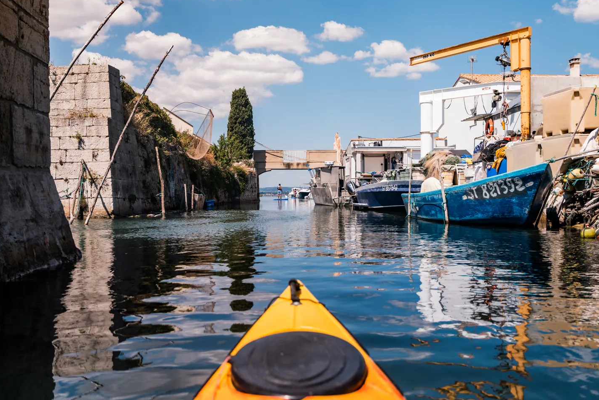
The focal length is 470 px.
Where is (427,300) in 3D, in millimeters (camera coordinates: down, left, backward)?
(949, -1198, -4541)

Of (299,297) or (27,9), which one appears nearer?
(299,297)

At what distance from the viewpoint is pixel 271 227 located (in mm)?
14980

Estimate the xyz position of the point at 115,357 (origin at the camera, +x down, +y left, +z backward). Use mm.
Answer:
(961, 1124, -2797)

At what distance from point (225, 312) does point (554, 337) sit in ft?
7.97

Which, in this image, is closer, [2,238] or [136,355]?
[136,355]

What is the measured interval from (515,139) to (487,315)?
720 inches

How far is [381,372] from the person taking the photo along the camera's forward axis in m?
1.73

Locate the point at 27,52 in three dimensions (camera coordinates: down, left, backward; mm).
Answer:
(-1845, 3407, -5742)

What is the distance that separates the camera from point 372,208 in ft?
86.5

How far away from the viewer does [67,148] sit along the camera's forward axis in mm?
17356

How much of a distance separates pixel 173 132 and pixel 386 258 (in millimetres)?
22177

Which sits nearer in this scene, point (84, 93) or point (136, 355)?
point (136, 355)

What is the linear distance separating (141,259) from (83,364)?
4.77 metres

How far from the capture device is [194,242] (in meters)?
9.90

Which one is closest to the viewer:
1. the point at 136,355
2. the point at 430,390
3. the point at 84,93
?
the point at 430,390

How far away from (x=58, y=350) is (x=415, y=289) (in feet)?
11.4

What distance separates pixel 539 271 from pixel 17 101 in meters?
6.74

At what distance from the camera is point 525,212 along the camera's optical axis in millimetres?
12810

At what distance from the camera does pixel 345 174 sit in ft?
147

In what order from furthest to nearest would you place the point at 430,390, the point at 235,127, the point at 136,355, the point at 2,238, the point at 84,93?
the point at 235,127 > the point at 84,93 > the point at 2,238 > the point at 136,355 > the point at 430,390

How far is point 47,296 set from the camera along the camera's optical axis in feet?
14.5

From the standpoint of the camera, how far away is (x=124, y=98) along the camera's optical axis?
2030 cm
